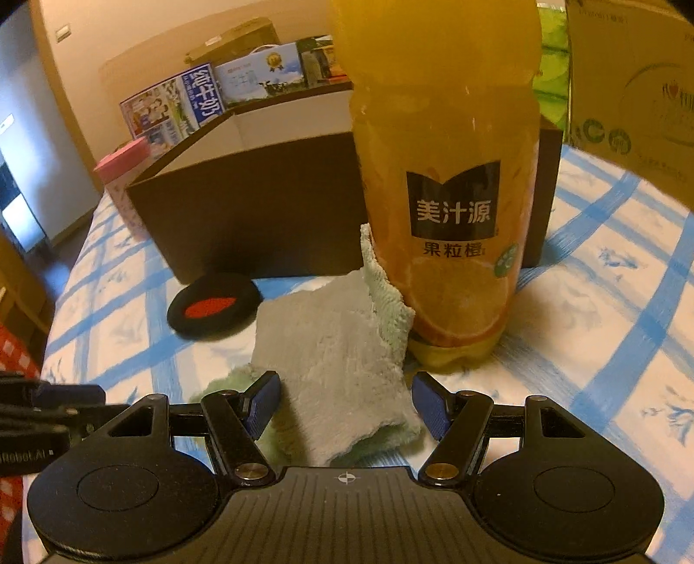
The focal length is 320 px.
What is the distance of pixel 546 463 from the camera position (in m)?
0.057

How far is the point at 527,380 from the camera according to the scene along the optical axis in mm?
174

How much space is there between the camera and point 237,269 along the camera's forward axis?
0.278m

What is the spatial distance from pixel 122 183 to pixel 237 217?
10.49 inches

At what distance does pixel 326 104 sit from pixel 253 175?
0.808 ft

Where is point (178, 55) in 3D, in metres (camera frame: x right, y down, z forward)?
(-0.812, -1.177, 1.072)

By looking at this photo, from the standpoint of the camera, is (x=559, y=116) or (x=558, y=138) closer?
(x=558, y=138)

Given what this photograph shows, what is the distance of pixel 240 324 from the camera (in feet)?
0.821

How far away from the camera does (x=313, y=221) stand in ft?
0.748

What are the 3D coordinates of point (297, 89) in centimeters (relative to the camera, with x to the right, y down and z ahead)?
(-13.1, -55.7, 72.5)

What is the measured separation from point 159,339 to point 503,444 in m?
0.279

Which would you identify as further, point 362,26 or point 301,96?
point 301,96

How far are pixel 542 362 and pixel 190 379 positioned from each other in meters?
0.250

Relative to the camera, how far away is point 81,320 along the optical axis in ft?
1.000

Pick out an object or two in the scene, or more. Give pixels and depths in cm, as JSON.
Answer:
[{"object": "orange juice bottle", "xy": [446, 173], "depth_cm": 10.8}]

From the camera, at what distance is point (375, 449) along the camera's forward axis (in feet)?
0.503

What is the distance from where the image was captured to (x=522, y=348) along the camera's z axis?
19.0cm

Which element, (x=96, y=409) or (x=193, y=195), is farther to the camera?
(x=193, y=195)
